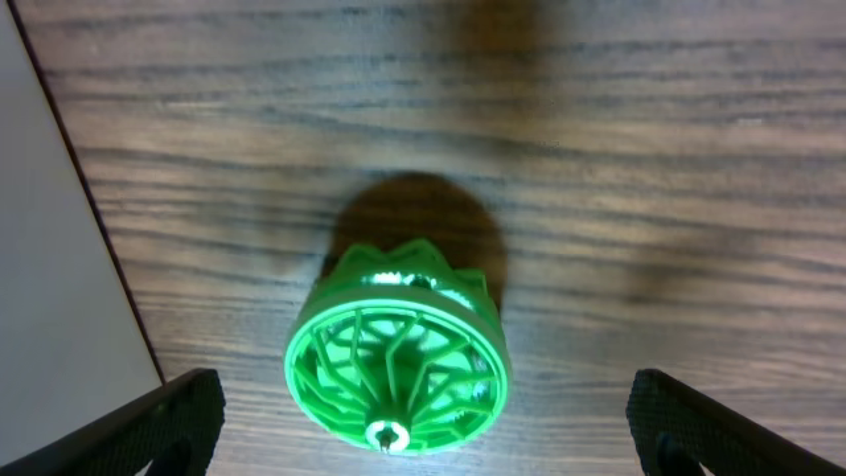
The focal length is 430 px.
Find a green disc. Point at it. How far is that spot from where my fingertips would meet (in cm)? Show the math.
Where the fingertips would meet: pixel (418, 393), depth ≈ 9.5 cm
Green disc: pixel (398, 364), depth ≈ 9.0 cm
Forward = object depth - fingertip depth = 9.0 - 9.5 = -0.5 cm
Right of the fingertips ≈ -0.4 cm
Down from the fingertips ≈ -0.8 cm
Distance = sqrt(forward^2 + right^2 + down^2) = sqrt((-0.5)^2 + (-0.4)^2 + (-0.8)^2) = 1.0 cm
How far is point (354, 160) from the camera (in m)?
0.094
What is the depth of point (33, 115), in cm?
8.9
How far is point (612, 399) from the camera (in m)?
0.126
